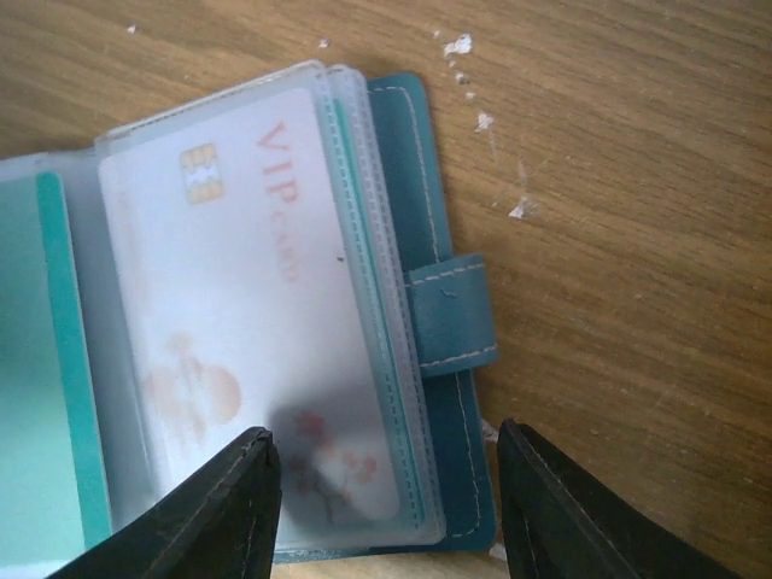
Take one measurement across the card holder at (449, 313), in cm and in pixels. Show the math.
Physical span ≈ 9.8 cm
Opposite edges: (201, 99), (351, 554)
Span in the image = sqrt((351 - 201)^2 + (554 - 99)^2) = 479 px
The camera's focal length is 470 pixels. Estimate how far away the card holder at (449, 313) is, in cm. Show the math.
Distance from the camera = focal length * physical span / span in the image = 470 * 9.8 / 479 = 9.6 cm
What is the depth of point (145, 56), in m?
0.117
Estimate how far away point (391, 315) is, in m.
0.089
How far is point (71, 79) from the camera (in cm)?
12.0
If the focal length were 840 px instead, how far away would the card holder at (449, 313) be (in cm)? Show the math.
Distance from the camera = focal length * physical span / span in the image = 840 * 9.8 / 479 = 17.2 cm
